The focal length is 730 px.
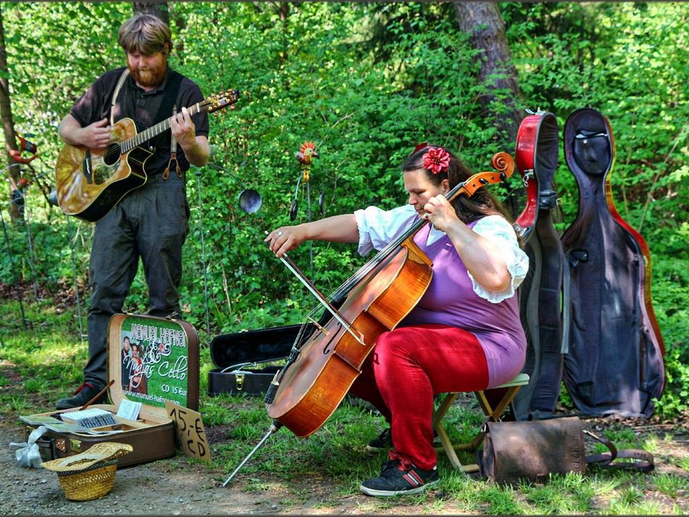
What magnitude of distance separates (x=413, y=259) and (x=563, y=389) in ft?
5.98

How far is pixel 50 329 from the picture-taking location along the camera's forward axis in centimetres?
643

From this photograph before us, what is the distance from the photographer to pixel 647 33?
5979mm

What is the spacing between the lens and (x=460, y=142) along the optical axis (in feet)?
19.2

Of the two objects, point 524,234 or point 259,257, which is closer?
point 524,234

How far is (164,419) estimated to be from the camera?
10.8 feet

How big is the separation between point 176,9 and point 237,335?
513cm

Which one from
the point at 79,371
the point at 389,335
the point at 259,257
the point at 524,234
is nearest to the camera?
the point at 389,335

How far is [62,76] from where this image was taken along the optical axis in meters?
9.01

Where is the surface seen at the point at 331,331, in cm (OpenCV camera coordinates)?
(-5, 28, 276)

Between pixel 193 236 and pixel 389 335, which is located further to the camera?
pixel 193 236

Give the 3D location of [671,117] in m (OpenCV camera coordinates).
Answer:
(2.40, -1.03, 5.35)

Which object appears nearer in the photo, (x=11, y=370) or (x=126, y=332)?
(x=126, y=332)

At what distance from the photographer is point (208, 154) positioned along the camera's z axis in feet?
11.8

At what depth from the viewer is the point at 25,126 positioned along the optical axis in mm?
9315

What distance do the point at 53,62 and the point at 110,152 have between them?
538 cm

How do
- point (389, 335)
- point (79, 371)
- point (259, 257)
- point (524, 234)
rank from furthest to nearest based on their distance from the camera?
1. point (259, 257)
2. point (79, 371)
3. point (524, 234)
4. point (389, 335)

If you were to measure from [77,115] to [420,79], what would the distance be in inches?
132

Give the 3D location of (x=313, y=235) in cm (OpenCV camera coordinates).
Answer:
(-13, -10, 314)

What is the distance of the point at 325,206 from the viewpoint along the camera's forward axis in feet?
19.1

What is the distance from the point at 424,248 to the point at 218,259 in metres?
3.39

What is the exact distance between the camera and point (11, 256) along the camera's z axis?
7967mm

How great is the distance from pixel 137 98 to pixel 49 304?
14.7 ft
